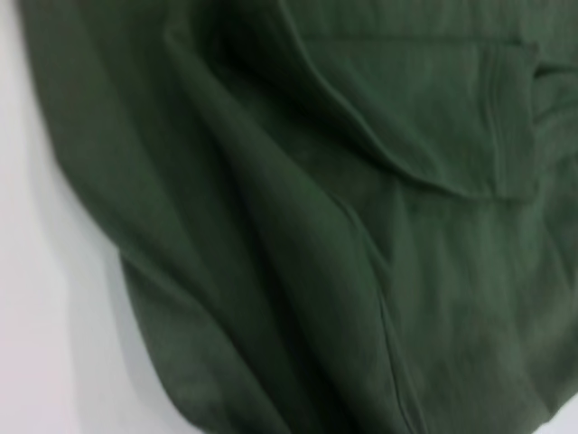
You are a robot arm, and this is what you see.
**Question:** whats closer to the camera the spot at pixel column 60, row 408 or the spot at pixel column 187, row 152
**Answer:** spot at pixel column 60, row 408

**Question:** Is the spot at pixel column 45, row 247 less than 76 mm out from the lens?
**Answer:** No.

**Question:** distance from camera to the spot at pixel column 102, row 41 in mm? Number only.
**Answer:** 193

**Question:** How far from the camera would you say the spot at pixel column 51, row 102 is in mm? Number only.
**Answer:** 181

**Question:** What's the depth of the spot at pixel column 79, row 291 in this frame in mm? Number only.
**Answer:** 180

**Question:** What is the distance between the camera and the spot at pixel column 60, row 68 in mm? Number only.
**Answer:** 184

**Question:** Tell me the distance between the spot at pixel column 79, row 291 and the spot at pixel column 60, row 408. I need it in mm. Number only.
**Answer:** 36

